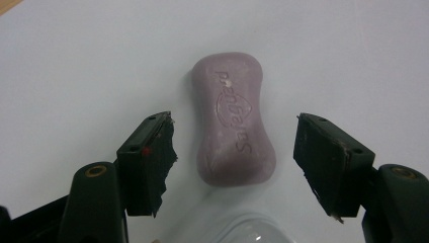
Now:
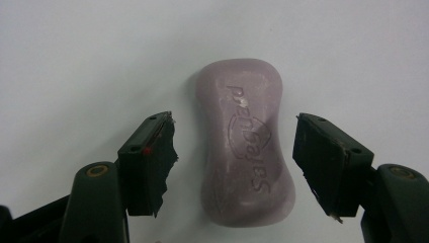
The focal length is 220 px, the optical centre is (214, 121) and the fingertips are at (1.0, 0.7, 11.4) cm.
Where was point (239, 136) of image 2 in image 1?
[225, 109]
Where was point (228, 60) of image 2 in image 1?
[217, 53]
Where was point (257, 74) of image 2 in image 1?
[239, 61]
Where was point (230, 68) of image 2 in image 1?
[217, 58]
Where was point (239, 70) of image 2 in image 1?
[224, 59]
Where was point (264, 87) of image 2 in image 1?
[245, 71]
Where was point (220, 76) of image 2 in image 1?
[209, 65]
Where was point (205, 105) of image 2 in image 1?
[198, 88]
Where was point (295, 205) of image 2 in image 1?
[276, 167]
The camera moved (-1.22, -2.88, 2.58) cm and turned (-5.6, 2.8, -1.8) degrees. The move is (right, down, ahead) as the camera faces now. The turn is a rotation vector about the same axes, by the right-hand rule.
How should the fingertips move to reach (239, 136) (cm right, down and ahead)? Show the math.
Same point in image 1: (225, 109)
Lens distortion: small
Without the rotation = (225, 109) rotated by (5.6, -2.8, 1.8) degrees = (215, 87)
Shift in y = 87 - 136 = -49 px
Pixels from centre = 87 - 121 = -34 px
Depth = (focal length * move down - pixels from centre * move ahead) / shift = (220 * (-2.88) - (-34) * 2.58) / (-49) = (-633.6 - (-87.72)) / (-49) = -545.88 / (-49) = 11.1 cm
Right of the camera = (x - centre x) * depth / focal length = (239 - 214) * 11.1 / 220 = 1.3 cm
Down from the camera = (y - centre y) * depth / focal length = (136 - 121) * 11.1 / 220 = 0.8 cm
From the fingertips = (right, down, depth) - fingertips = (1.3, 0.8, 11.1) - (1.0, 0.7, 11.4) = (0.3, 0.1, -0.3) cm
If I closed now, would that point be between the fingertips? yes
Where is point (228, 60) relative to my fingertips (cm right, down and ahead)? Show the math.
Same point in image 1: (217, 53)
Lens distortion: small
Without the rotation = (217, 53) rotated by (5.6, -2.8, 1.8) degrees = (209, 29)
Shift in y = 29 - 60 = -31 px
Pixels from centre = 29 - 121 = -92 px
Depth = (focal length * move down - pixels from centre * move ahead) / shift = (220 * (-2.88) - (-92) * 2.58) / (-31) = (-633.6 - (-237.36)) / (-31) = -396.24 / (-31) = 12.8 cm
Right of the camera = (x - centre x) * depth / focal length = (228 - 214) * 12.8 / 220 = 0.8 cm
Down from the camera = (y - centre y) * depth / focal length = (60 - 121) * 12.8 / 220 = -3.5 cm
From the fingertips = (right, down, depth) - fingertips = (0.8, -3.5, 12.8) - (1.0, 0.7, 11.4) = (-0.2, -4.2, 1.4) cm
If I closed now, would that point be between the fingertips? no
